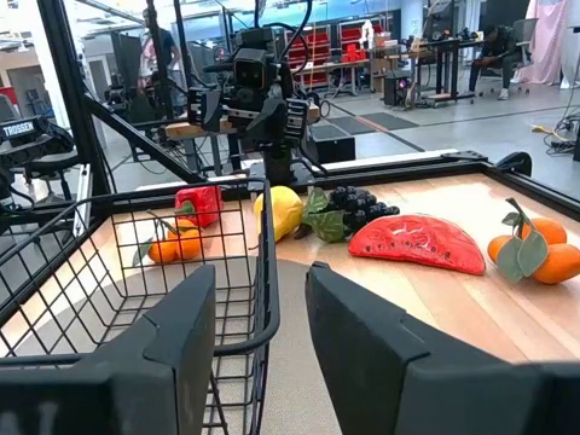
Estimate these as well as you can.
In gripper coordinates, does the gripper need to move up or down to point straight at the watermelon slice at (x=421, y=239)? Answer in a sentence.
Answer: In the gripper's own frame, pointing straight at the watermelon slice at (x=421, y=239) requires the gripper to move down.
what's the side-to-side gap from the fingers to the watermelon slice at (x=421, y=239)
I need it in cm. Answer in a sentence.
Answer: Compared with the fingertips, the watermelon slice at (x=421, y=239) sits off to the side by 20.6 centimetres right.
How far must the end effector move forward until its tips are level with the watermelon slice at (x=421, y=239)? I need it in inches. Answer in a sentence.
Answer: Measured along the approach axis, the fingertips are short of the watermelon slice at (x=421, y=239) by 12.5 inches.
